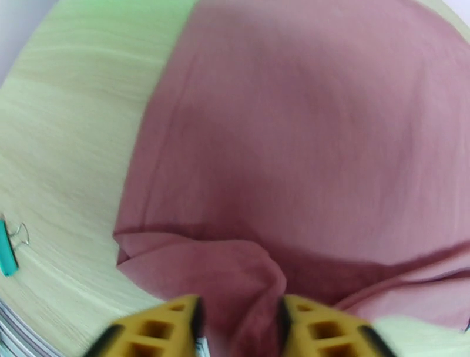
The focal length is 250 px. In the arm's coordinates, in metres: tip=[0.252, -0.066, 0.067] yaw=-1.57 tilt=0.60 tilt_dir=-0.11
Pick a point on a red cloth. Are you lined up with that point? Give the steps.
Red cloth: pixel (299, 165)
Spot straight below the gripper: (236, 275)
Gap right in the picture ~ 0.041 m
Gap up in the picture ~ 0.068 m
Picture right, in the arm's axes = (cos(yaw), sin(yaw)) = (cos(-1.57), sin(-1.57)) = (0.001, -1.000)
Picture up, in the arm's axes = (-sin(yaw), cos(yaw)) = (1.000, 0.001)
Move = gap right * picture right + gap up * picture up = 0.041 * (0.001, -1.000) + 0.068 * (1.000, 0.001) = (0.068, -0.041) m
New position = tip + move = (0.252, -0.066) + (0.068, -0.041) = (0.320, -0.107) m
Length of the move = sqrt(0.068**2 + (-0.041)**2) = 0.079 m
Lined up (within 0.02 m)? 0.079 >= 0.02, so no
